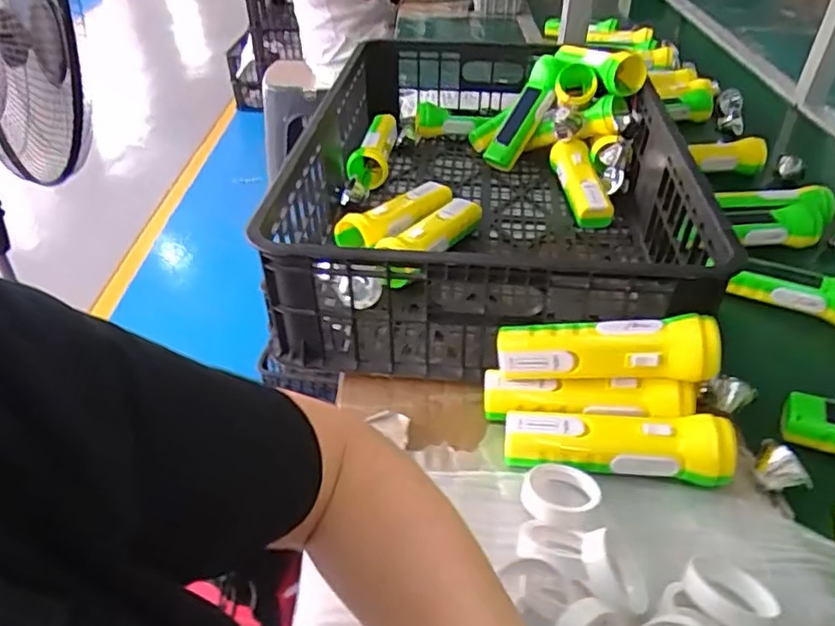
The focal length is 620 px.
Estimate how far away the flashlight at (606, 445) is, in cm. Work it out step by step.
Endpoints: (503, 448), (737, 451)
Physical size ≈ 17.9 cm
Size in the image = √((737 − 503)² + (451 − 448)²) = 234 px
Distance = focal length × physical size ÷ size in the image = 620 × 17.9 ÷ 234 = 47.4 cm
